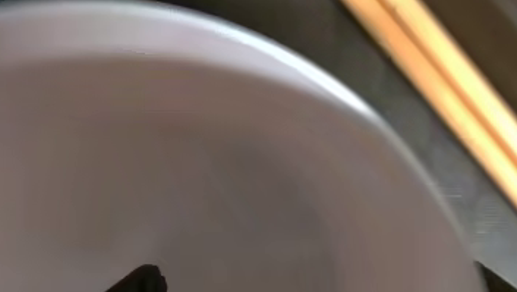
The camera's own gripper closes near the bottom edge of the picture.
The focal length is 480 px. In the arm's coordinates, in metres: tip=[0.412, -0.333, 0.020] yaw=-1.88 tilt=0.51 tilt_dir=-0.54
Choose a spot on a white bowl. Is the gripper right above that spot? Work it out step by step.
White bowl: at (78, 140)
Spot straight below the gripper: (287, 266)
Error right in the picture ≈ -0.046 m
Error up in the picture ≈ 0.029 m
Picture right, in the arm's axes = (cos(yaw), sin(yaw)) = (cos(-1.88), sin(-1.88)) = (-0.304, -0.953)
Picture up, in the arm's axes = (-sin(yaw), cos(yaw)) = (0.953, -0.304)
Move = error right × picture right + error up × picture up = -0.046 × (-0.304, -0.953) + 0.029 × (0.953, -0.304) = (0.042, 0.035) m
Target = tip + move = (0.412, -0.333) + (0.042, 0.035) = (0.454, -0.298) m
Distance to move = √(0.042² + 0.035²) = 0.055 m
Lined up (within 0.02 m)? 0.055 ≥ 0.02, so no
